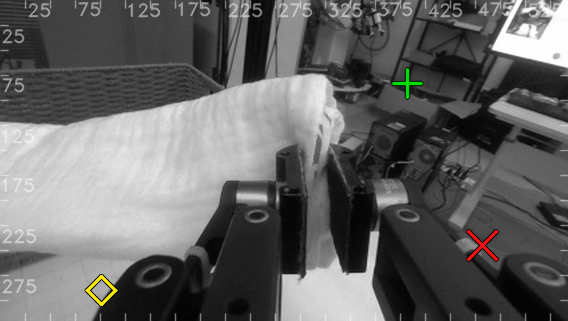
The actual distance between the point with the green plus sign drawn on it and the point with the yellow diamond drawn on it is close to 2.89 m.
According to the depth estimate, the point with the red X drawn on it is 1.43 m from the camera.
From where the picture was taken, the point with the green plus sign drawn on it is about 2.71 m away.
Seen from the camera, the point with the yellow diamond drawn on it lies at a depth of 0.29 m.
